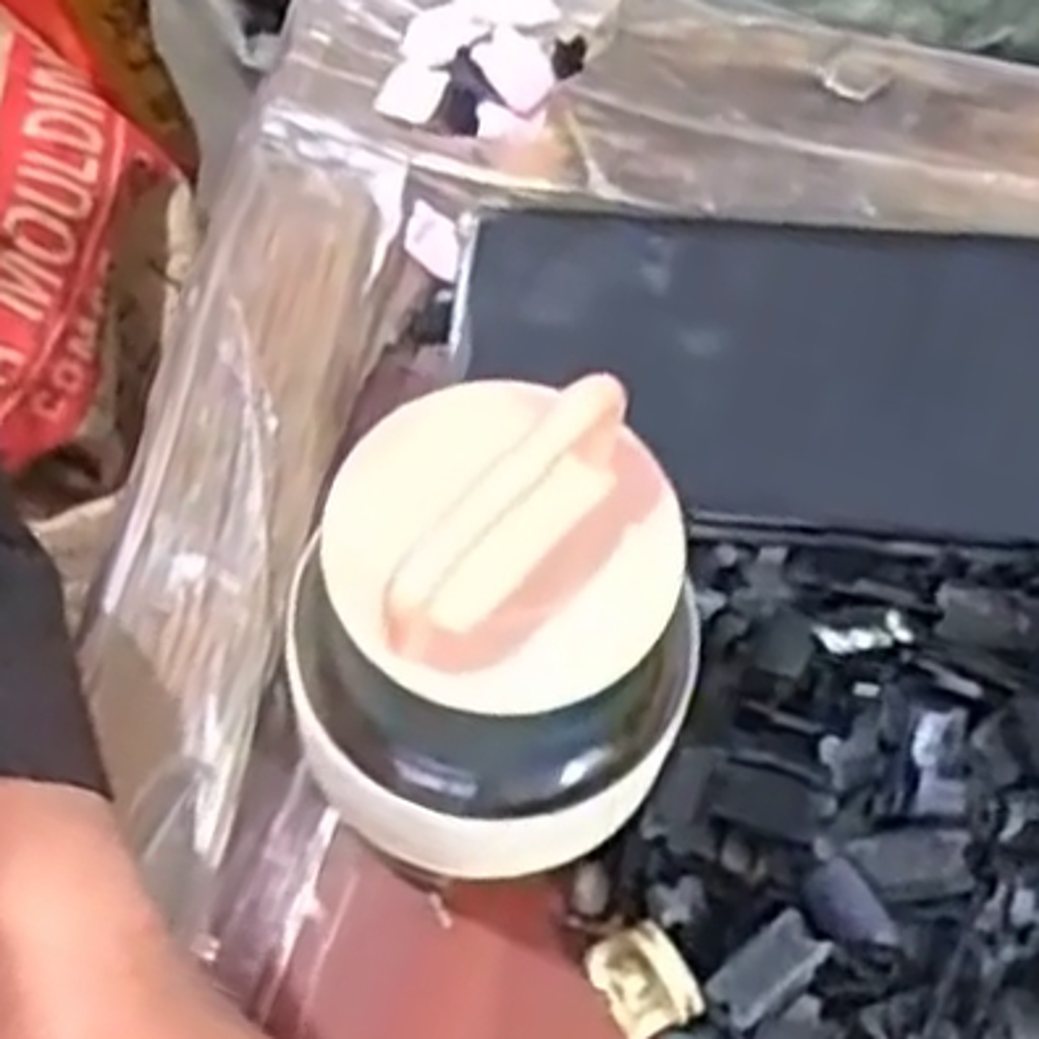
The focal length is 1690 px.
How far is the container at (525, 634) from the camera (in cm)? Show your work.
Endpoints: (490, 380), (490, 881)
True size ~ 9.2 cm
Size in the image = 881 - 380 = 501 px
Depth = focal length * true size / size in the image = 1690 * 9.2 / 501 = 31.0 cm
